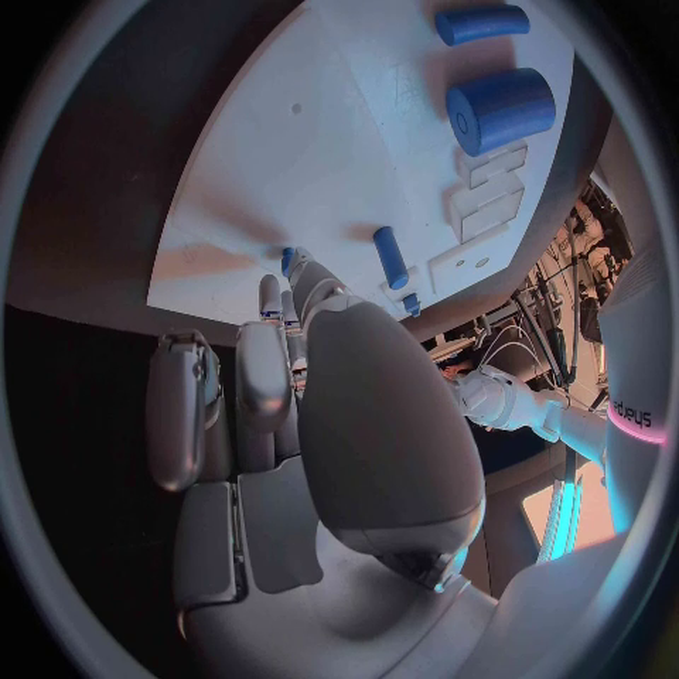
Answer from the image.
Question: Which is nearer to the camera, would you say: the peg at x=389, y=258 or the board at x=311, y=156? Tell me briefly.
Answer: The nearer one is the board.

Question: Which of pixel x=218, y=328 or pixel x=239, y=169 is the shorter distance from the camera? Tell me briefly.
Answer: Going with pixel x=239, y=169.

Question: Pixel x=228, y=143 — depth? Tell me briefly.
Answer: It's about 6.6 centimetres away.

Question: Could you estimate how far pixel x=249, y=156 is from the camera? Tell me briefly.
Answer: Roughly 7.6 centimetres.

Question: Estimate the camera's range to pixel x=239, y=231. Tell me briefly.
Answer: Roughly 11.4 centimetres from the viewpoint.

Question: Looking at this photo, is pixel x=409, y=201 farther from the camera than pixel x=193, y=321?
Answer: no

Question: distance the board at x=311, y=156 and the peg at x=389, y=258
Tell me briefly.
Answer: Best guess: 7.4 centimetres.

